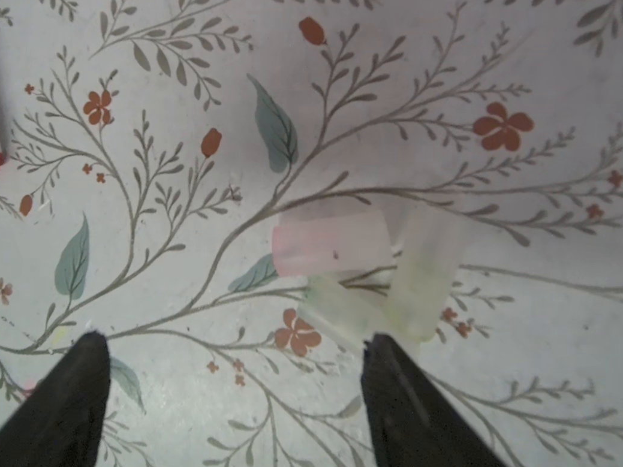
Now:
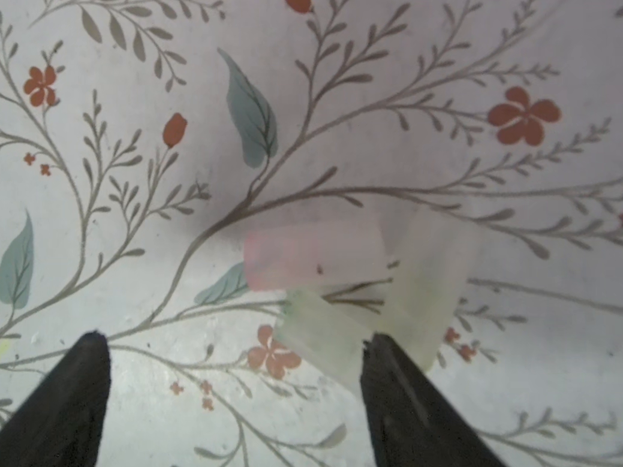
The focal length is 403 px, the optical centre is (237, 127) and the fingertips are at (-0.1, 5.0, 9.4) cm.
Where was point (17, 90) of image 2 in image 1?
[77, 111]
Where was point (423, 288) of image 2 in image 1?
[423, 274]
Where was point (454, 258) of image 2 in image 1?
[449, 247]
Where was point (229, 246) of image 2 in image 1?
[258, 240]
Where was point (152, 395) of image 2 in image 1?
[190, 374]
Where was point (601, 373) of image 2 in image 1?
[579, 345]
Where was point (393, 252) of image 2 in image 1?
[397, 242]
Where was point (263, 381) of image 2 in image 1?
[288, 358]
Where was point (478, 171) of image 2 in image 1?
[466, 173]
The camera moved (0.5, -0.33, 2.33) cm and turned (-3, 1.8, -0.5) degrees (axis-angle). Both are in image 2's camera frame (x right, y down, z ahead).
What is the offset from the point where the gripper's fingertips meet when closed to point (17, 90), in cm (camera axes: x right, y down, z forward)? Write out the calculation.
Same point in image 1: (77, 111)
Lens distortion: small
Corrected for the turn = (77, 111) rotated by (3, -1.8, 0.5) degrees = (62, 88)
Shift in x = 62 - 17 = 45 px
Pixels from centre = 62 - 237 = -175 px
Depth = (focal length * move right - pixels from centre * move ahead) / shift = (403 * 0.5 - (-175) * 2.33) / 45 = (201.5 - (-407.75)) / 45 = 609.25 / 45 = 13.5 cm
Right of the camera = (x - centre x) * depth / focal length = (17 - 237) * 13.5 / 403 = -7.4 cm
Down from the camera = (y - centre y) * depth / focal length = (90 - 127) * 13.5 / 403 = -1.2 cm
Offset = (right, down, depth) - fingertips = (-7.4, -1.2, 13.5) - (-0.1, 5.0, 9.4) = (-7.3, -6.2, 4.1) cm
Between the fingers? no
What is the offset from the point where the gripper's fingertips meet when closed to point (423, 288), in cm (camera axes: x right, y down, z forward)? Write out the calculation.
Same point in image 1: (423, 274)
Lens distortion: small
Corrected for the turn = (423, 274) rotated by (3, -1.8, 0.5) degrees = (404, 250)
Shift in y = 250 - 288 = -38 px
Pixels from centre = 250 - 127 = 123 px
Depth = (focal length * move down - pixels from centre * move ahead) / shift = (403 * (-0.33) - 123 * 2.33) / (-38) = (-132.99 - 286.59) / (-38) = -419.58 / (-38) = 11.0 cm
Right of the camera ~ 5.1 cm
Down from the camera ~ 4.2 cm
Offset = (right, down, depth) - fingertips = (5.1, 4.2, 11.0) - (-0.1, 5.0, 9.4) = (5.2, -0.8, 1.6) cm
Between the fingers? no
